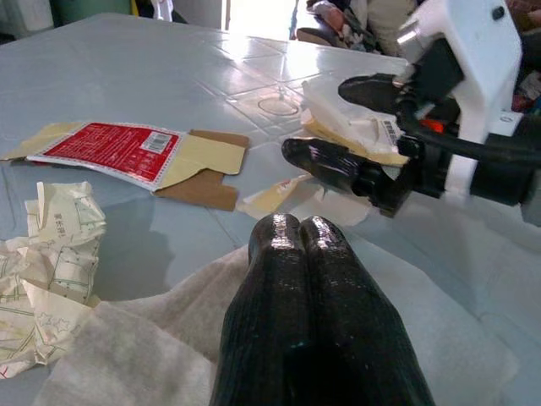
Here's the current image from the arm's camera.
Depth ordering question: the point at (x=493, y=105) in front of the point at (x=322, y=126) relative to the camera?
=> Yes
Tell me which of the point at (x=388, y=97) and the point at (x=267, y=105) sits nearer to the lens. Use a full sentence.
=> Out of the point at (x=388, y=97) and the point at (x=267, y=105), closest to the camera is the point at (x=388, y=97).
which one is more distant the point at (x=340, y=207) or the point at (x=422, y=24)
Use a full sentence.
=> Ranking the point at (x=340, y=207) and the point at (x=422, y=24) by depth, the farther comes out as the point at (x=340, y=207).
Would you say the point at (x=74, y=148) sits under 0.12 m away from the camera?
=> No
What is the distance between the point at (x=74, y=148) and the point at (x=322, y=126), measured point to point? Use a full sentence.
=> From the point at (x=74, y=148) to the point at (x=322, y=126) it is 0.201 m.
